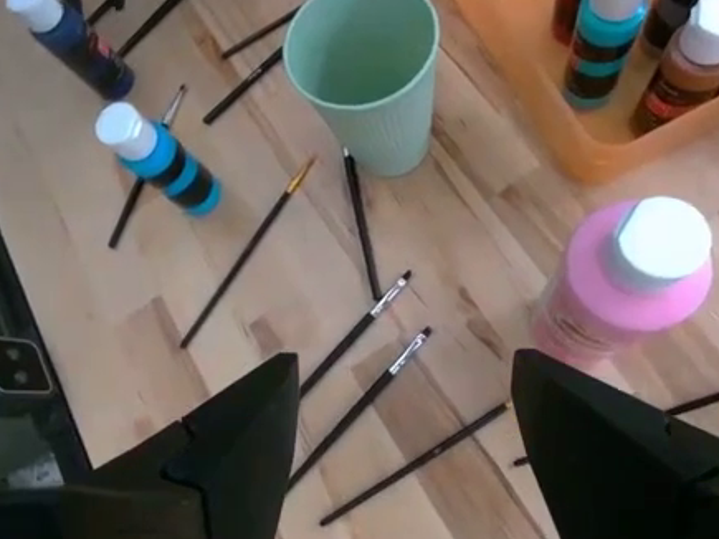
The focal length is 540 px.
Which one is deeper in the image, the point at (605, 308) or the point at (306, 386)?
point at (306, 386)
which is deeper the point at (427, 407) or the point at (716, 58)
point at (427, 407)
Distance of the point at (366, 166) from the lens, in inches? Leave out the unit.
14.0
